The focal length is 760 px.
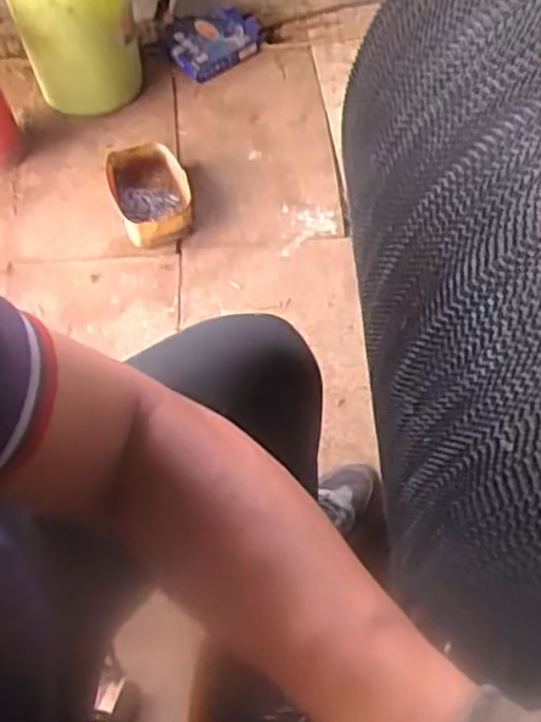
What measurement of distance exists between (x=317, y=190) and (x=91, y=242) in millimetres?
388

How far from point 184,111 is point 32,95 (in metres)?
0.28

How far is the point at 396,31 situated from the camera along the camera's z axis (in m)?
0.68

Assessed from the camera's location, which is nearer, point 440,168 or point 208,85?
point 440,168

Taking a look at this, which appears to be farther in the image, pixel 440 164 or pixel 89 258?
pixel 89 258

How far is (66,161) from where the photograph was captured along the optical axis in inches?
52.55

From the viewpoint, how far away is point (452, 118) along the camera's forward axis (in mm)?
581

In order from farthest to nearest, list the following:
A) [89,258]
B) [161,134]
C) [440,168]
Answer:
[161,134]
[89,258]
[440,168]

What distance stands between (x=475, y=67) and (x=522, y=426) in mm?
294

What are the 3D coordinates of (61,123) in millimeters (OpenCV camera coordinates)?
(-384, -437, 1404)

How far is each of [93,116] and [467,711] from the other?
1320 millimetres

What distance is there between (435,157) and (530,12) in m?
0.12

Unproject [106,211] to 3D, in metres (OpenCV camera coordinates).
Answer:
(-0.272, -0.250, 1.271)

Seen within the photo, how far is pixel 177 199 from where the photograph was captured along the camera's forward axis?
4.256ft

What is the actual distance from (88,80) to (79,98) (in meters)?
0.04

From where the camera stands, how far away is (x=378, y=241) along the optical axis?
0.66 metres

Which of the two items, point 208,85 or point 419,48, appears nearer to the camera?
point 419,48

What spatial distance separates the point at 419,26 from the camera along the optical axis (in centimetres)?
64.9

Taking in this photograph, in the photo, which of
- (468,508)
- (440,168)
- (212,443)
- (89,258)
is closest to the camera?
(212,443)

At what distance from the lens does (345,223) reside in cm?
126.3

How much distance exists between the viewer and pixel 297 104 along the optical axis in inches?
55.02

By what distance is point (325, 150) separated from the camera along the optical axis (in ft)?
4.44

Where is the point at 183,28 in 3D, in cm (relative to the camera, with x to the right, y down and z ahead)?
(-16.8, -64.4, 147.3)
